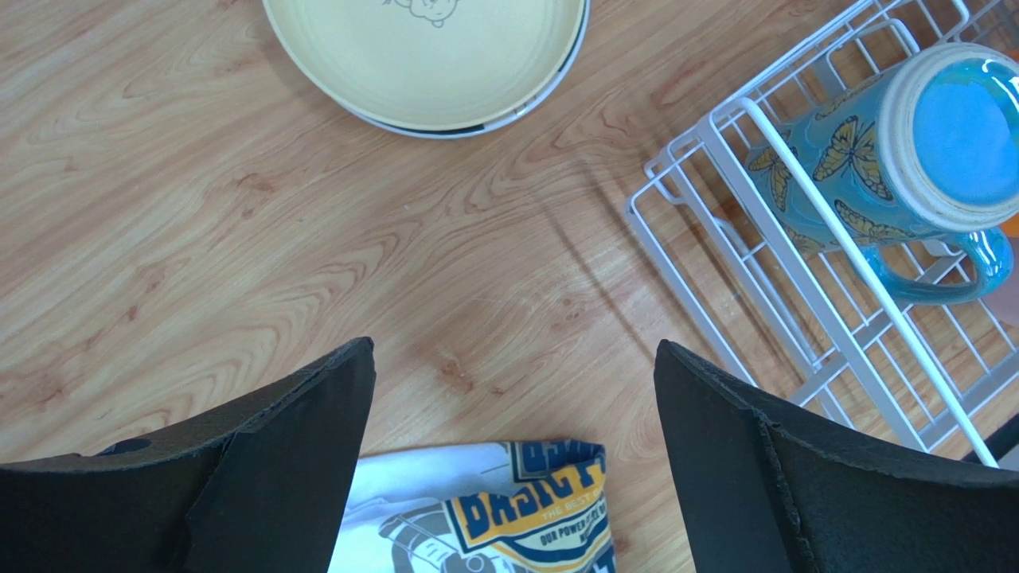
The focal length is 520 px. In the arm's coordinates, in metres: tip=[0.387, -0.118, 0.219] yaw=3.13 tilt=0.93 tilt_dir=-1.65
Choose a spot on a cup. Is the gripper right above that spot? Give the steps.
Cup: pixel (903, 148)
Where the gripper would land: (488, 335)
Gap right in the image ~ 0.169 m
Gap up in the image ~ 0.086 m
Image right, in the arm's axes = (cos(yaw), sin(yaw)) = (cos(3.13), sin(3.13)) = (-1.000, 0.012)
Image up, in the arm's axes = (-sin(yaw), cos(yaw)) = (-0.012, -1.000)
Move = gap right * image right + gap up * image up = 0.169 * (-1.000, 0.012) + 0.086 * (-0.012, -1.000) = (-0.170, -0.084) m
New position = tip + move = (0.387, -0.118) + (-0.170, -0.084) = (0.217, -0.202) m
Distance to move = sqrt((-0.170)**2 + (-0.084)**2) = 0.190 m
Lined up (within 0.02 m)? 0.190 >= 0.02, so no
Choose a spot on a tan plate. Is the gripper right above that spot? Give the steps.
Tan plate: pixel (430, 64)
Where the gripper would land: (488, 335)
Gap right in the image ~ -0.043 m
Gap up in the image ~ 0.177 m
Image right, in the arm's axes = (cos(yaw), sin(yaw)) = (cos(3.13), sin(3.13)) = (-1.000, 0.012)
Image up, in the arm's axes = (-sin(yaw), cos(yaw)) = (-0.012, -1.000)
Move = gap right * image right + gap up * image up = -0.043 * (-1.000, 0.012) + 0.177 * (-0.012, -1.000) = (0.041, -0.178) m
New position = tip + move = (0.387, -0.118) + (0.041, -0.178) = (0.428, -0.296) m
Distance to move = sqrt(0.041**2 + (-0.178)**2) = 0.183 m
Lined up (within 0.02 m)? 0.183 >= 0.02, so no
